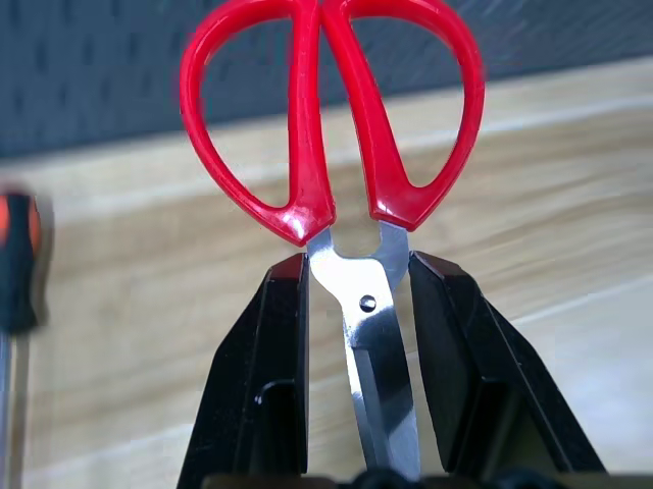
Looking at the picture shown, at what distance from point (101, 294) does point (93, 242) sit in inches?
1.34

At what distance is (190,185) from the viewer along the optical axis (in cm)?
24.1

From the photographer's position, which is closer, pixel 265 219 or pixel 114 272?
pixel 265 219

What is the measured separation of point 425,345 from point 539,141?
24.5cm

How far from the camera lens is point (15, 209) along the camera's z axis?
21.2 cm

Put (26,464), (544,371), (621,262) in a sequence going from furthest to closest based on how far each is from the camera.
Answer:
(621,262) > (26,464) > (544,371)

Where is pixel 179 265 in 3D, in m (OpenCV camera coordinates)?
(-0.076, 0.010, 0.210)

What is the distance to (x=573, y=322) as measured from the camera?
20.1 centimetres

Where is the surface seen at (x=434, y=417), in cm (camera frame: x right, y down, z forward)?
(2.2, 3.5, 8.1)

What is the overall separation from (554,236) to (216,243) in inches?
7.52

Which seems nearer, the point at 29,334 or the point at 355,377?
the point at 355,377

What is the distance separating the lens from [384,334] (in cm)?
9.4

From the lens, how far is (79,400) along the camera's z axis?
0.561ft

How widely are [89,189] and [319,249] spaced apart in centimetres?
19.8

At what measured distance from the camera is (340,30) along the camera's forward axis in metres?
0.102

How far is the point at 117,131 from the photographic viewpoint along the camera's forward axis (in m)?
0.278

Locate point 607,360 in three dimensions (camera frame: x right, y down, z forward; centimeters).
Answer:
(13.4, 5.5, 19.0)

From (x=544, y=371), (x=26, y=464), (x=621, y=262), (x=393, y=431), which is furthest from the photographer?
(x=621, y=262)

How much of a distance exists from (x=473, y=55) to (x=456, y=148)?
0.025 m

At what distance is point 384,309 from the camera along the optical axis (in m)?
0.096

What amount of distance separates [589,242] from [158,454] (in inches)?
9.63

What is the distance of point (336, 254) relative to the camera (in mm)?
98
